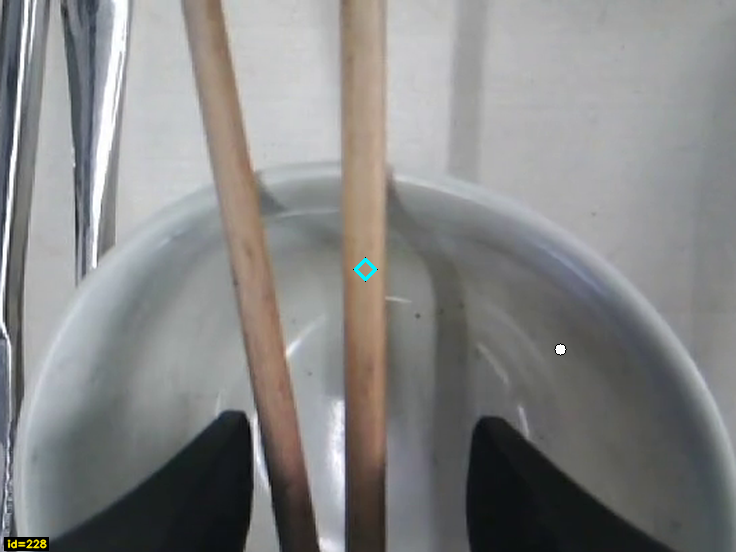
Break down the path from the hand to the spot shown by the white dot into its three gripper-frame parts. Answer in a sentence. Along the gripper's own axes, the spot shown by the white dot is offset from the fingertips by 4 cm to the right, 1 cm up and 3 cm forward.
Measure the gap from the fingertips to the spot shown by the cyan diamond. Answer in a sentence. The gap between the jaw tips and the spot shown by the cyan diamond is about 4 cm.
